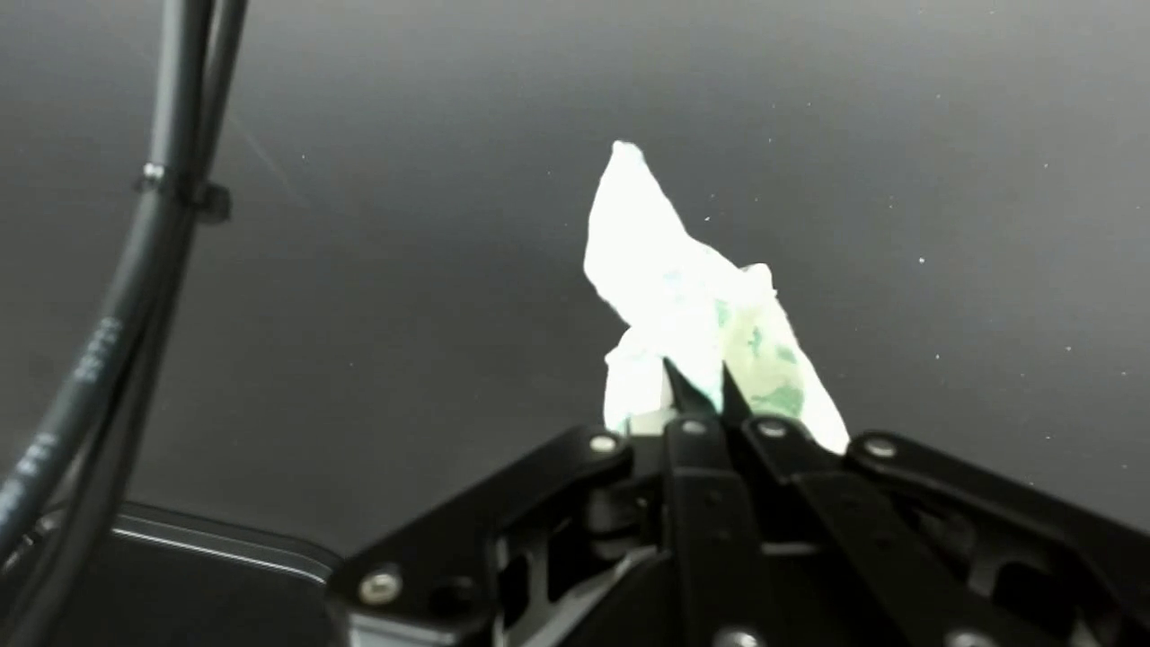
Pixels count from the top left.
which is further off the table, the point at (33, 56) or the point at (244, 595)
The point at (244, 595).
